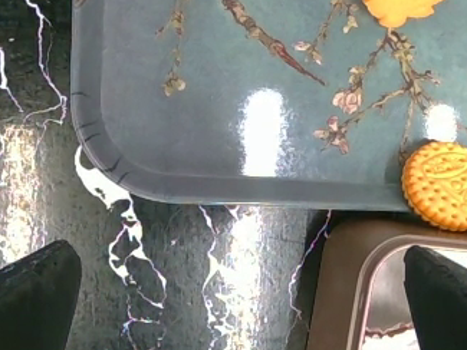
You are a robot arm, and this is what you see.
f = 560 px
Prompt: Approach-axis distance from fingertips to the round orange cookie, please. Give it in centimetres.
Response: 9.4 centimetres

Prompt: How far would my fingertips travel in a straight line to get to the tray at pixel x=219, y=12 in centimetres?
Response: 15.2 centimetres

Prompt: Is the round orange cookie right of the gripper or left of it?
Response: Right

